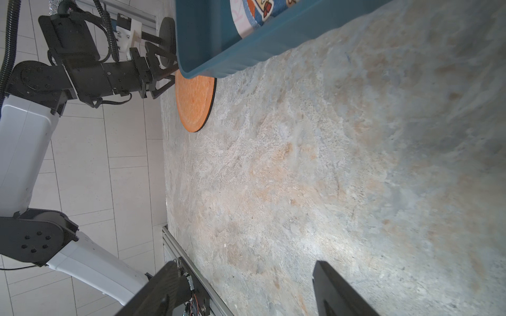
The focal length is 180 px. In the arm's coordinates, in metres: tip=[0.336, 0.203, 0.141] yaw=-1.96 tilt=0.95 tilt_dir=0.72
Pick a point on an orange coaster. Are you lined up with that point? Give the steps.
Orange coaster: pixel (195, 90)
Spot straight below the gripper: (348, 214)
Gap right in the image: about -0.324 m
Gap up in the image: about 0.179 m
Image right, in the arm's axes = (cos(yaw), sin(yaw)) = (cos(-1.96), sin(-1.96)) = (-0.379, -0.925)
Image up, in the arm's axes = (-sin(yaw), cos(yaw)) = (0.925, -0.379)
Move = gap right * image right + gap up * image up = -0.324 * (-0.379, -0.925) + 0.179 * (0.925, -0.379) = (0.288, 0.232) m
Target = tip + move = (0.336, 0.203) + (0.288, 0.232) = (0.624, 0.435) m
Distance to move = sqrt(0.288^2 + 0.232^2) = 0.370 m
Lined up (within 0.02 m)? 0.370 >= 0.02, so no
